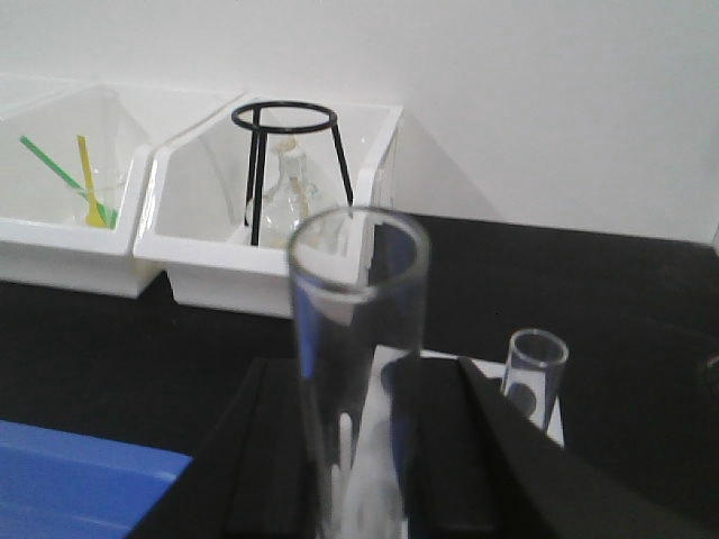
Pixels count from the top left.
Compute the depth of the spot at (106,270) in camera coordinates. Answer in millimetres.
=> 411mm
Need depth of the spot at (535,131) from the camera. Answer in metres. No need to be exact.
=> 0.52m
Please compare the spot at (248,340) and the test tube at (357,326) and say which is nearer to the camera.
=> the test tube at (357,326)
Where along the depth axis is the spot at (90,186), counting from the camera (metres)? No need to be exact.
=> 0.45m
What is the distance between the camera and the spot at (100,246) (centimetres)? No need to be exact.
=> 38cm
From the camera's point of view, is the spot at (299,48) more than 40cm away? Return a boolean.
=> true
